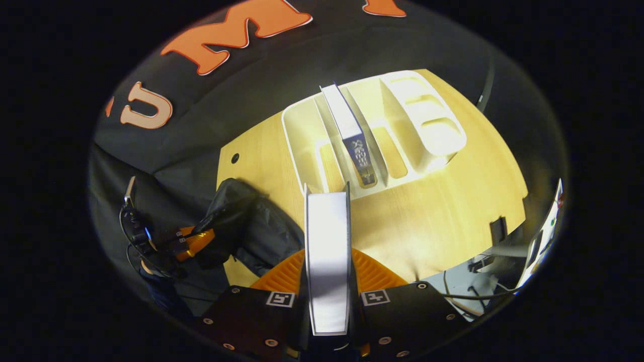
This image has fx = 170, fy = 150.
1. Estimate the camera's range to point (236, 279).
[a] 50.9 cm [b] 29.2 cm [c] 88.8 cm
[a]
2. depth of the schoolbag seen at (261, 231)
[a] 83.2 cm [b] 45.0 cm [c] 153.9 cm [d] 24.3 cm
[b]
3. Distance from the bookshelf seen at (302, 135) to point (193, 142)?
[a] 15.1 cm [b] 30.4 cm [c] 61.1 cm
[c]
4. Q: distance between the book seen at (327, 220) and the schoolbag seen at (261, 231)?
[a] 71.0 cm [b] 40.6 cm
[b]
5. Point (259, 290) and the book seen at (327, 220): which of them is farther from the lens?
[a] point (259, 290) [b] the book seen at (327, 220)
[b]
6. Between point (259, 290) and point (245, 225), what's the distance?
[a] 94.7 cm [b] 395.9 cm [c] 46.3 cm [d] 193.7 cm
[c]
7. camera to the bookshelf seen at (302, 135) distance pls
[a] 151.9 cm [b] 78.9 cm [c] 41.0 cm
[c]
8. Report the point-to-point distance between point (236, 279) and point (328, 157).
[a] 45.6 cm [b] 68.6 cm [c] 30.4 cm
[b]
